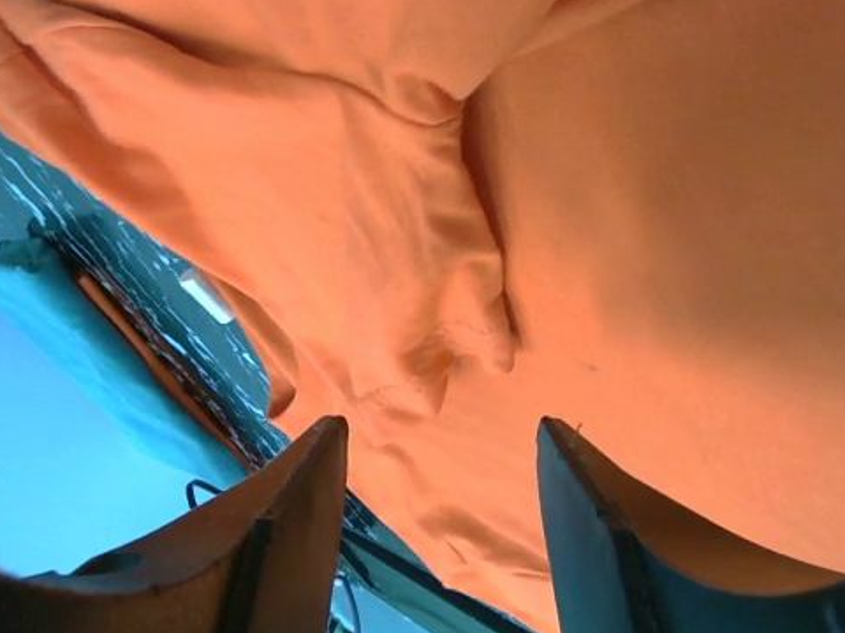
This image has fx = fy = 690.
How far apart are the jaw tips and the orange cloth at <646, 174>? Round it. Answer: 7 centimetres.
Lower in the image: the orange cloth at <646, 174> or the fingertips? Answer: The fingertips.
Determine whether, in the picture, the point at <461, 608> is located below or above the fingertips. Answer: Below.
